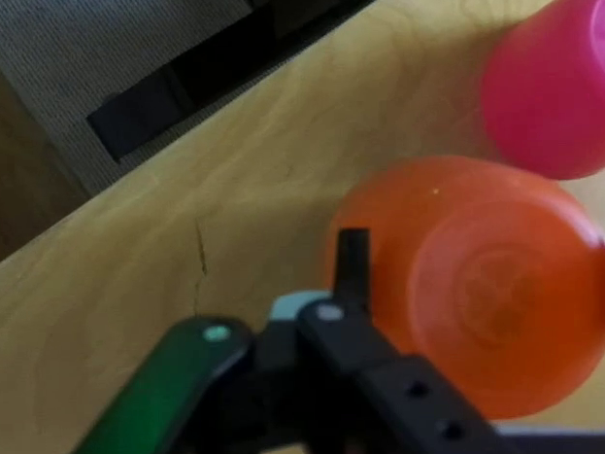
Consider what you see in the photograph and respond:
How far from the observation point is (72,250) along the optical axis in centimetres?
30.5

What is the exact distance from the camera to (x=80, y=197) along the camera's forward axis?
1.090 metres

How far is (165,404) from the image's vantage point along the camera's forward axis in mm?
100

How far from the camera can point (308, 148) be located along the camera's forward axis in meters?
0.309

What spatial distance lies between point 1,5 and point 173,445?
1.166 meters

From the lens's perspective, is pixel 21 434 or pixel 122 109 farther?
pixel 122 109

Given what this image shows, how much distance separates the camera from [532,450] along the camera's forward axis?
9.2 centimetres

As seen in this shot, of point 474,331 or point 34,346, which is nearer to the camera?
point 474,331

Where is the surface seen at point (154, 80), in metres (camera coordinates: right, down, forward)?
(-0.196, -0.198, 0.967)

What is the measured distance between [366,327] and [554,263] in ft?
0.200

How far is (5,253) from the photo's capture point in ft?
3.569

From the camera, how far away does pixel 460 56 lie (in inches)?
12.29

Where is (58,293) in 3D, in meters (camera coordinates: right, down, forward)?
(-0.099, 0.027, 0.304)

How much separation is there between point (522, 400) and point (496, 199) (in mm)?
45

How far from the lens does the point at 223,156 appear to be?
0.308m

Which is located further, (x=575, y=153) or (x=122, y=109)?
(x=122, y=109)

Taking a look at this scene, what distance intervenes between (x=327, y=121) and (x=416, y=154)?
4.1cm
